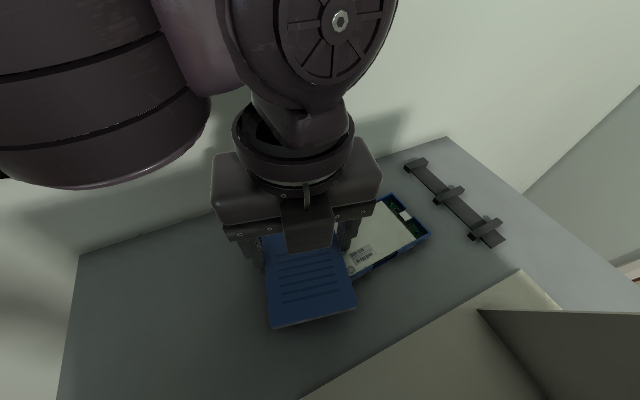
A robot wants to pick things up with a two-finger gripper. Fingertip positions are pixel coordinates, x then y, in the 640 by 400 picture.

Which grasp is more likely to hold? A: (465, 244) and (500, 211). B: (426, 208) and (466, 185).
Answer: B

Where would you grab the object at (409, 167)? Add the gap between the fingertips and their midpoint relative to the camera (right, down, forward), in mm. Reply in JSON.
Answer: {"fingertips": [[425, 207], [470, 189]], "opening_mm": 87, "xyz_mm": [189, -3, 347]}

